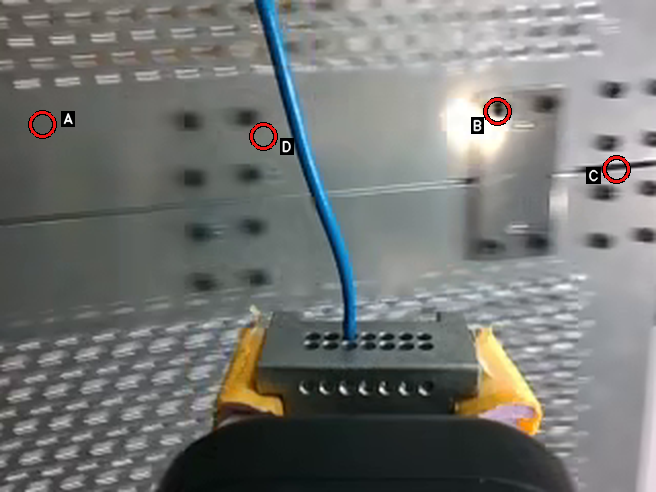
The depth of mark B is 14 inches.
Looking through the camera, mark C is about 15 inches away.
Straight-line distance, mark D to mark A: 4 inches.
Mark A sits 13 inches from the camera.
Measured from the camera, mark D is 14 inches away.
